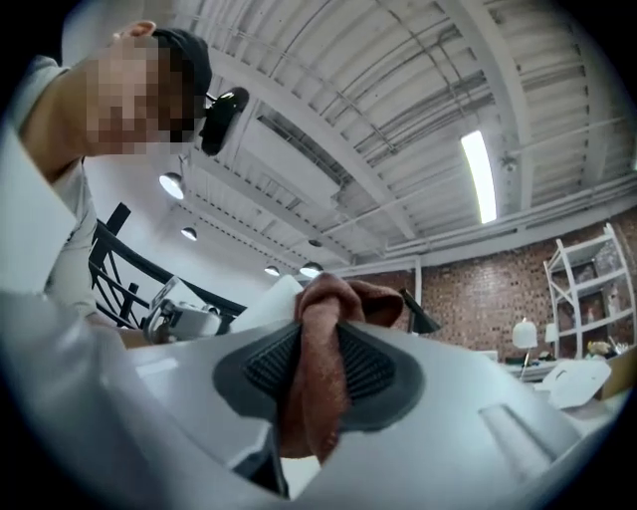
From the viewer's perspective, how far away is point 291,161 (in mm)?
1801

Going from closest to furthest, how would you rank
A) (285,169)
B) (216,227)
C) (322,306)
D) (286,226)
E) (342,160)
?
(322,306)
(342,160)
(285,169)
(286,226)
(216,227)

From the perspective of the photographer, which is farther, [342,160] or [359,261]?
[359,261]

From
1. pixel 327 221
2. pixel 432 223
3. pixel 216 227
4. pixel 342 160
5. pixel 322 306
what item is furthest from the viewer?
pixel 216 227

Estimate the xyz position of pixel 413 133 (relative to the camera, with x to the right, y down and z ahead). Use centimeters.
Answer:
(106.4, -130.3, 129.1)

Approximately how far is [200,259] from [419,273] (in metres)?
6.341

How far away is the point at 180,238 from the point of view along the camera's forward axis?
13.574ft

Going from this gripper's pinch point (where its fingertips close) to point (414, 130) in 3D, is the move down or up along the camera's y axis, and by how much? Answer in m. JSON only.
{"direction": "up", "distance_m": 1.376}

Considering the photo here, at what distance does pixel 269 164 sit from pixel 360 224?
1835 mm

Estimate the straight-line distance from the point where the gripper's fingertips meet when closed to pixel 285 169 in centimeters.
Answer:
220.9

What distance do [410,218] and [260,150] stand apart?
2.602 meters

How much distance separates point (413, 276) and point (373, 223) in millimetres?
1278

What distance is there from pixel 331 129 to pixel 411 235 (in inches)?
80.86

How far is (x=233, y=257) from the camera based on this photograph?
5198 mm

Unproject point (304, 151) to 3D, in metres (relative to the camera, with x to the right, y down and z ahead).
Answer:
(-0.213, -1.324, 1.841)

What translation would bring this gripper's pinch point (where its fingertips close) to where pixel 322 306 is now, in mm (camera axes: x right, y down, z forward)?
(9, -10, 1)

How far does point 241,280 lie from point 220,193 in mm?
3260

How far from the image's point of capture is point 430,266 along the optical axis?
2387mm

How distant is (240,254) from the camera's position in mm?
5375

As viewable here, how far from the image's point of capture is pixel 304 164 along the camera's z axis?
179.8 cm

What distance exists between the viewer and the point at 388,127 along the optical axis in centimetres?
134.9

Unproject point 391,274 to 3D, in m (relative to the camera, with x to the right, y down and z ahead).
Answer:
(1.531, 0.544, 2.996)

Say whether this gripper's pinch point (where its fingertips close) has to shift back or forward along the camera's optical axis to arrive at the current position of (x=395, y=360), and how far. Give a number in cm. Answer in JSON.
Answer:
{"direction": "back", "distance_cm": 5.1}

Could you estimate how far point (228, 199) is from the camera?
343.3 centimetres

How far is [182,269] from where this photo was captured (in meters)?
4.030

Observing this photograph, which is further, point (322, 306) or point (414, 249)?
point (414, 249)
